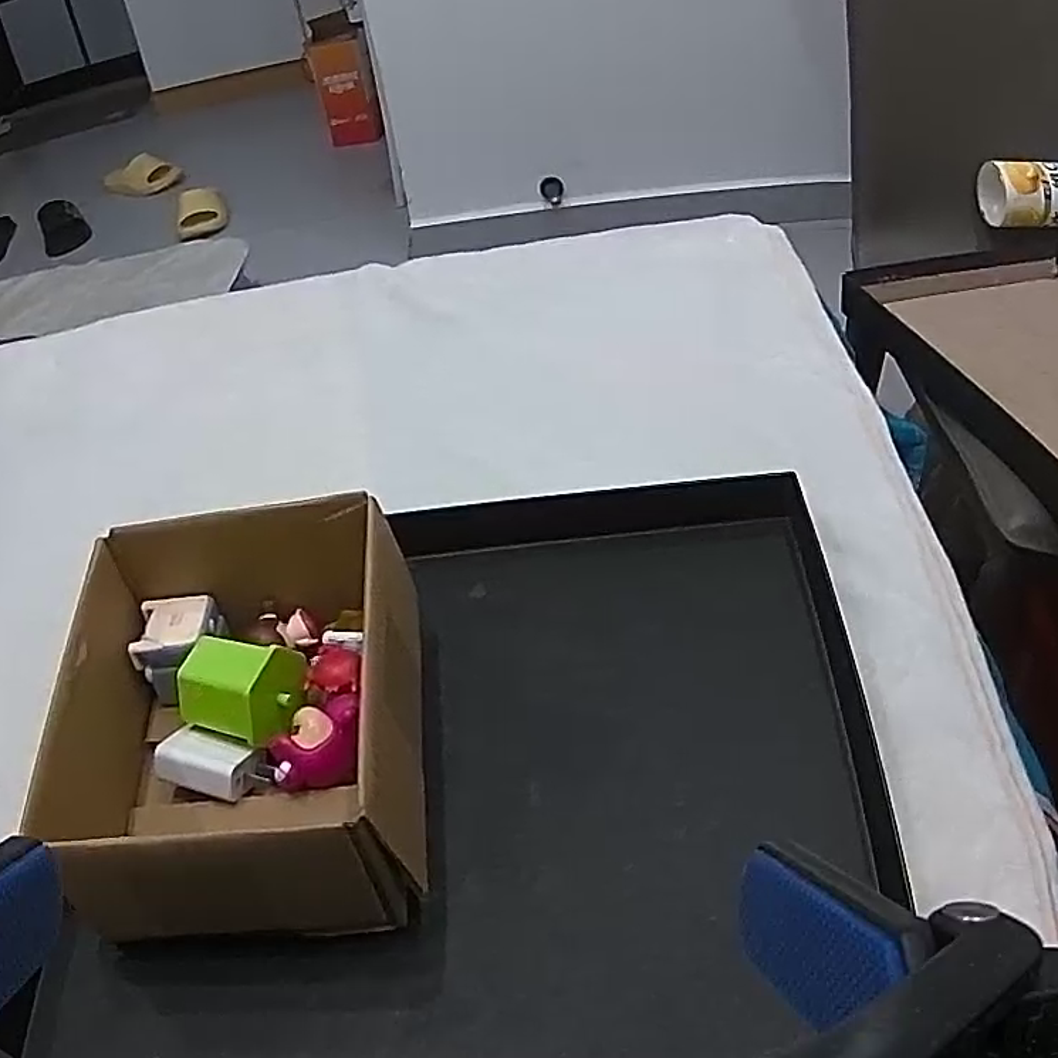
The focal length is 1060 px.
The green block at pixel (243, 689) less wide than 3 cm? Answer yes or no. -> No
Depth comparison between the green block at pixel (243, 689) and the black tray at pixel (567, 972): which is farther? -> The green block
